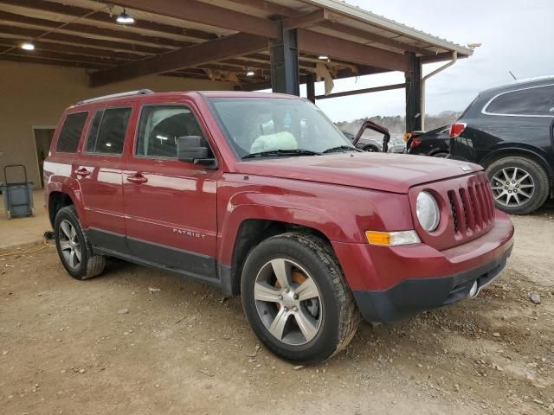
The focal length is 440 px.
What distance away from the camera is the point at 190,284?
448cm

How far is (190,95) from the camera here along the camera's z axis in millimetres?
3496

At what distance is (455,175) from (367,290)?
103 cm

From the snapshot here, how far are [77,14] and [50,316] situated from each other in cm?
733

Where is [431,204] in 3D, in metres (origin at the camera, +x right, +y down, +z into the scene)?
(0.92, -0.02, 2.62)

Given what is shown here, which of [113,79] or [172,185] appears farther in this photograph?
[113,79]

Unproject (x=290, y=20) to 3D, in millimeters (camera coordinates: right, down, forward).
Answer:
(271, -3784, 8844)

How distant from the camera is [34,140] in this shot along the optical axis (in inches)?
597

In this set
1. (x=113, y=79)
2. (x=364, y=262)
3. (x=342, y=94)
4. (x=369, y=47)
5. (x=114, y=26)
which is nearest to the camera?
(x=364, y=262)

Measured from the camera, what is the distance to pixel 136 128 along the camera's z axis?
387cm

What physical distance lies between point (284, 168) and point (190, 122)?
3.34 feet

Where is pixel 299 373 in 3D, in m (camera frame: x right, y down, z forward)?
(0.15, 1.07, 2.80)

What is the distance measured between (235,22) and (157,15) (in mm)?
2094

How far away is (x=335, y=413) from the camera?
2.41m

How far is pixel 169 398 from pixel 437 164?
7.57 ft

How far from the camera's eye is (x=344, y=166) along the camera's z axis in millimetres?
2855

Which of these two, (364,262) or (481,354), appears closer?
(364,262)

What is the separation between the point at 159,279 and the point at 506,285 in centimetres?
345

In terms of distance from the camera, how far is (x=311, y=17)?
8438 millimetres

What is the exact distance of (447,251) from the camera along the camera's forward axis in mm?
2564

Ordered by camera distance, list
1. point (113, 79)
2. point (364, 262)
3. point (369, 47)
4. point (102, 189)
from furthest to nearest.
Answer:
point (113, 79), point (369, 47), point (102, 189), point (364, 262)

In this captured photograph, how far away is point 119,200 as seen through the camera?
3975 mm

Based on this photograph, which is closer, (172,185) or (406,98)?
(172,185)
